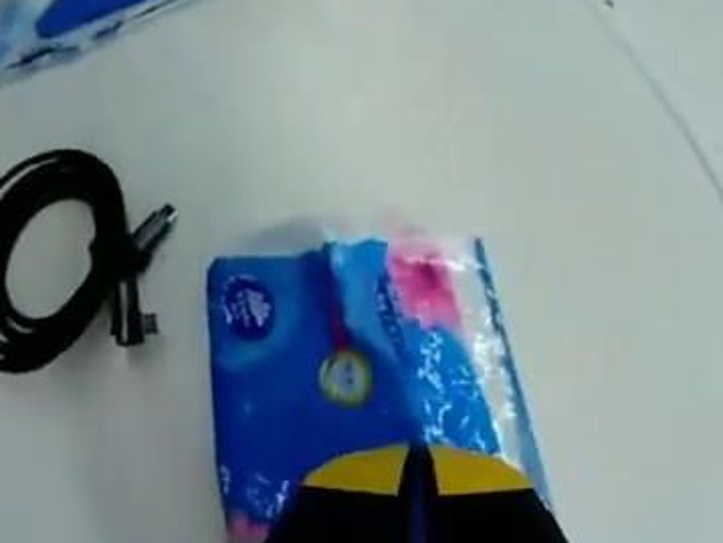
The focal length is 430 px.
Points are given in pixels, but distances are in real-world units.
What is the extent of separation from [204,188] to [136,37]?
136 mm

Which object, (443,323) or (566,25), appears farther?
(566,25)

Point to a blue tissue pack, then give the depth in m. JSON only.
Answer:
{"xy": [348, 356], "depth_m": 0.125}

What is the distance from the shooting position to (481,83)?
20.4 centimetres

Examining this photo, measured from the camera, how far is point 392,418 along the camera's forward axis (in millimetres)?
118

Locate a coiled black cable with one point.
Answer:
(45,259)

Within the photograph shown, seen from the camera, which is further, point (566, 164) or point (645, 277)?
point (566, 164)

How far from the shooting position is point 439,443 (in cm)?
11.7

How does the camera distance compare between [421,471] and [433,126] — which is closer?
[421,471]

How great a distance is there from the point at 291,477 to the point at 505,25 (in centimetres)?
26.8

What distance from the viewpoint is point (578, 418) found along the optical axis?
5.74 inches

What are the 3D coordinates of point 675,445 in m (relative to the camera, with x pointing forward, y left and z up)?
(0.140, -0.135, -0.081)

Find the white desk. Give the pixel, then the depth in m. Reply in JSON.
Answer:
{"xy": [651, 243], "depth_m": 0.175}

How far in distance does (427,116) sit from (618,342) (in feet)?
0.450

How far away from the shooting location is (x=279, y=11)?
0.219 m

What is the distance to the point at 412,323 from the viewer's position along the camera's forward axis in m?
0.126

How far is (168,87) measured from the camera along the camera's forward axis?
194 mm

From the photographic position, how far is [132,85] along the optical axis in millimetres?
195

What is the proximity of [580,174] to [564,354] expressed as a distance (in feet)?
0.301

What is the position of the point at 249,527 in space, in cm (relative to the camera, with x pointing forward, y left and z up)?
(11.0, 3.6, -7.8)

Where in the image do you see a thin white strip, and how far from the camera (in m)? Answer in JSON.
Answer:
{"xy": [673, 114], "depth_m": 0.212}
